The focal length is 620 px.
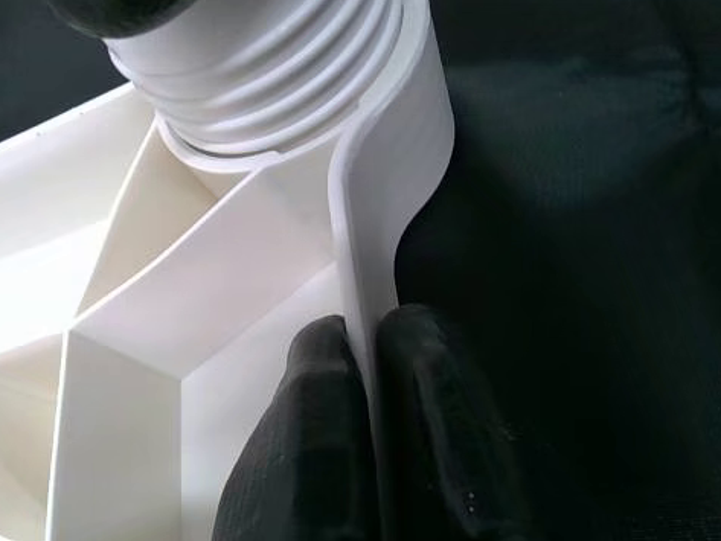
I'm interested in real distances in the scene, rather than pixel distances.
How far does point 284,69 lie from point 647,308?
7.2 cm

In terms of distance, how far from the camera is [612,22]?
0.447 ft

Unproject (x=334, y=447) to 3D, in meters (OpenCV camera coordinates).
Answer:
(-0.003, 0.018, 0.061)

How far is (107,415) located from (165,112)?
0.222ft

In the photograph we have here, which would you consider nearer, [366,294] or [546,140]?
[366,294]

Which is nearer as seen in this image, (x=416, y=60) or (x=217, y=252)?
(x=416, y=60)

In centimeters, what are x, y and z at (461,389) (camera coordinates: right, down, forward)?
(1.1, 1.3, 6.8)

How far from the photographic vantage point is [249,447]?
0.228 feet

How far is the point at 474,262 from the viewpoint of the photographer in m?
0.12

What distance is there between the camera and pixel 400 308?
8.4 centimetres

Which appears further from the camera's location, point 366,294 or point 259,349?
point 259,349

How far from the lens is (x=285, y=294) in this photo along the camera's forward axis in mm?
142

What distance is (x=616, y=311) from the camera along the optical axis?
0.11m

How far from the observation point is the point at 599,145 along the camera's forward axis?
125 millimetres

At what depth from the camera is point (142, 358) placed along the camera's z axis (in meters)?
0.14

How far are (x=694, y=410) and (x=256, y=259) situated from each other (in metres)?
0.08

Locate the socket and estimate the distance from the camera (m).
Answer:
(272, 86), 0.088 m
